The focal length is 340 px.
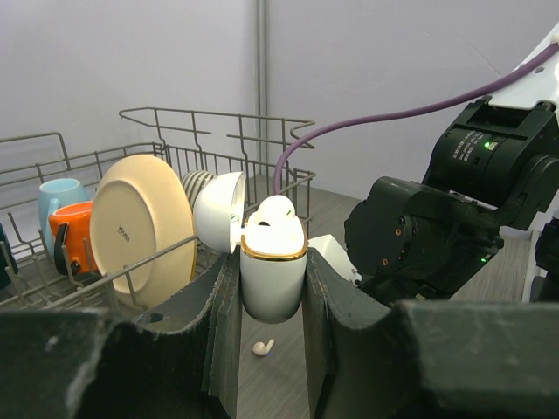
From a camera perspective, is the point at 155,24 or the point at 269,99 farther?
the point at 269,99

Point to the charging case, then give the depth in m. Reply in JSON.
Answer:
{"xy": [273, 284], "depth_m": 0.109}

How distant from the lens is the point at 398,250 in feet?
0.72

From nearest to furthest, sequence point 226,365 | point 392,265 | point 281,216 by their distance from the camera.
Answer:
1. point 226,365
2. point 281,216
3. point 392,265

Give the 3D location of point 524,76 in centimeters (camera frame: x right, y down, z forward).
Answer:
(18.8, -10.4, 26.1)

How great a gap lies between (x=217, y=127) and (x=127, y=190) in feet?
1.85

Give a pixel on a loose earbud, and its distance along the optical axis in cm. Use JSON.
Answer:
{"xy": [262, 347], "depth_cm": 41.2}

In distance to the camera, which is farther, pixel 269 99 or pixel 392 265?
pixel 269 99

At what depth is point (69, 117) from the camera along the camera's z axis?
63.9cm

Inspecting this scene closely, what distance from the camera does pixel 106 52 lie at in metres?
0.66

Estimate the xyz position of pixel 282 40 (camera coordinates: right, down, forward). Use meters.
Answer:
(0.006, -0.459, 0.916)

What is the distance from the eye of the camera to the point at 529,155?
0.23 metres

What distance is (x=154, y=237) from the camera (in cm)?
36.7

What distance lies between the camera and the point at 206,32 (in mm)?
818

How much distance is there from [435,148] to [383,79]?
0.58 meters

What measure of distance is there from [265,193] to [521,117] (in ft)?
2.27

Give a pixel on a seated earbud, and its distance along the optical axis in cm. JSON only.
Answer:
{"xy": [276, 212], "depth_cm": 12.7}

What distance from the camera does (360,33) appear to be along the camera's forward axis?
2.579 feet

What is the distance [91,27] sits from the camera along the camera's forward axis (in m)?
0.63

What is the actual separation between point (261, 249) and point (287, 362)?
0.34m
